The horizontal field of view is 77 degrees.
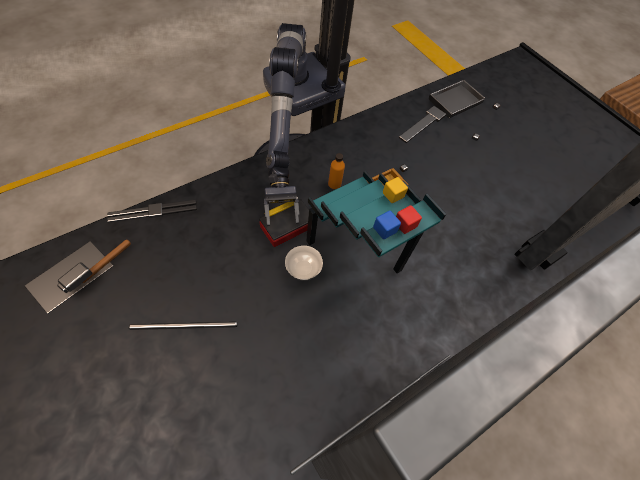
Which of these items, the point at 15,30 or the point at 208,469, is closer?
the point at 208,469

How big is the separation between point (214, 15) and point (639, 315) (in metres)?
3.954

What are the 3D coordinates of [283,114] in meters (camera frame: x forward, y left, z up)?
(1.413, 0.129, 0.444)

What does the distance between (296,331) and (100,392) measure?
60.3 cm

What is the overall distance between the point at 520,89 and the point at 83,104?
9.479 feet

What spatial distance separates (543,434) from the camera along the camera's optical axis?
2.006 m

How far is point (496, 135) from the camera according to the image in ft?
6.062

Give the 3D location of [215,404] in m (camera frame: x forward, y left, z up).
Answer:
(1.180, 0.309, -0.486)

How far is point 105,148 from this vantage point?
2719 millimetres

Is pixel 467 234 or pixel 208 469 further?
pixel 467 234

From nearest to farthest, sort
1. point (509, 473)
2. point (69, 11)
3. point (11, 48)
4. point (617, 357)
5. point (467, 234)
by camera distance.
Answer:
point (467, 234) → point (509, 473) → point (617, 357) → point (11, 48) → point (69, 11)

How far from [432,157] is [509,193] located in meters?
0.353

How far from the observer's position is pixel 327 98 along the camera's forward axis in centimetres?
182.1

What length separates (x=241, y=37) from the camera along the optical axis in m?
3.447

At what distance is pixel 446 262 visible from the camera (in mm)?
1485

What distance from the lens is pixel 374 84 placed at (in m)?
3.266

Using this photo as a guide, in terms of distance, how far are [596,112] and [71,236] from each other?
241.0cm

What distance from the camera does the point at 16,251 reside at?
7.513 feet

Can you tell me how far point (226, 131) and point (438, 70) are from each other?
1.897 meters

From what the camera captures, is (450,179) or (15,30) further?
(15,30)

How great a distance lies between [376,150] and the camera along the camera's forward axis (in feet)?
5.720

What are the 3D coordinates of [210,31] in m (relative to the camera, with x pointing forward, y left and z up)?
(3.457, 0.948, 1.805)

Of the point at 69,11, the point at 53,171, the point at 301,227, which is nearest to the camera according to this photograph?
the point at 301,227
